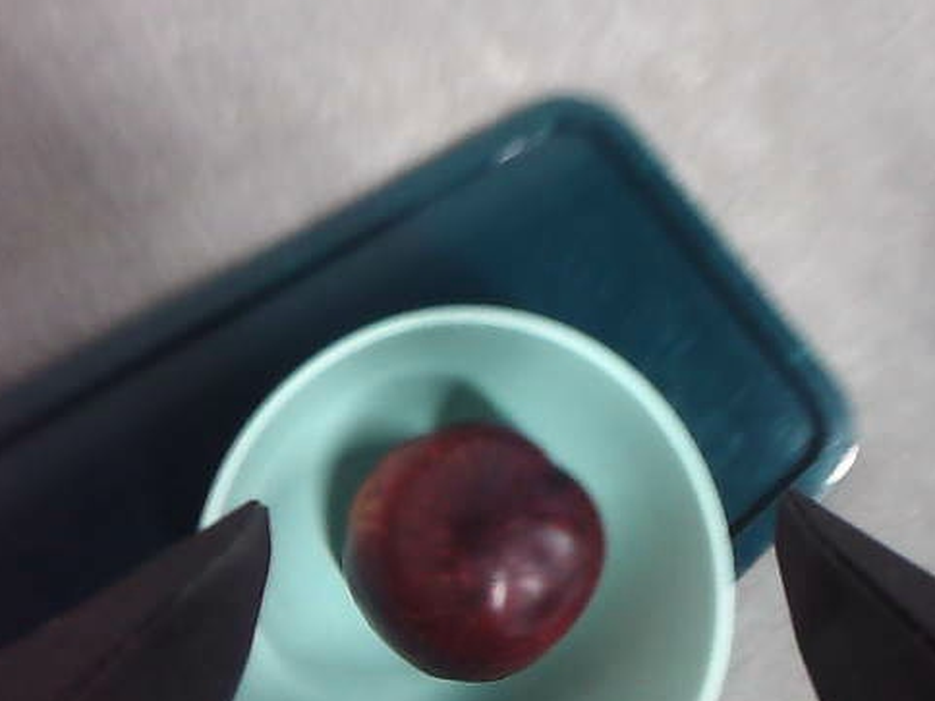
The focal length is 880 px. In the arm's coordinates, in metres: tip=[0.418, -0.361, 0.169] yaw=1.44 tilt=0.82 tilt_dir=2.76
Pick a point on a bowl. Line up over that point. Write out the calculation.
Bowl: at (651, 476)
Going straight down, the gripper lands at: (440, 589)
Error right in the image ≈ 0.055 m
Error up in the image ≈ 0.030 m
Image right, in the arm's axes = (cos(yaw), sin(yaw)) = (cos(1.44), sin(1.44)) = (0.130, 0.991)
Image up, in the arm's axes = (-sin(yaw), cos(yaw)) = (-0.991, 0.130)
Move = error right × image right + error up × image up = 0.055 × (0.130, 0.991) + 0.030 × (-0.991, 0.130) = (-0.023, 0.058) m
New position = tip + move = (0.418, -0.361) + (-0.023, 0.058) = (0.395, -0.303) m
Length of the move = √((-0.023)² + 0.058²) = 0.062 m
Lined up before moving (within 0.02 m)? 0.062 ≥ 0.02, so no
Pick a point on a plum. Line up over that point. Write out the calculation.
Plum: at (516, 508)
Going straight down, the gripper lands at: (440, 589)
Error right in the image ≈ 0.016 m
Error up in the image ≈ 0.017 m
Image right, in the arm's axes = (cos(yaw), sin(yaw)) = (cos(1.44), sin(1.44)) = (0.130, 0.991)
Image up, in the arm's axes = (-sin(yaw), cos(yaw)) = (-0.991, 0.130)
Move = error right × image right + error up × image up = 0.016 × (0.130, 0.991) + 0.017 × (-0.991, 0.130) = (-0.015, 0.018) m
New position = tip + move = (0.418, -0.361) + (-0.015, 0.018) = (0.403, -0.343) m
Length of the move = √((-0.015)² + 0.018²) = 0.023 m
Lined up before moving (within 0.02 m)? 0.023 ≥ 0.02, so no
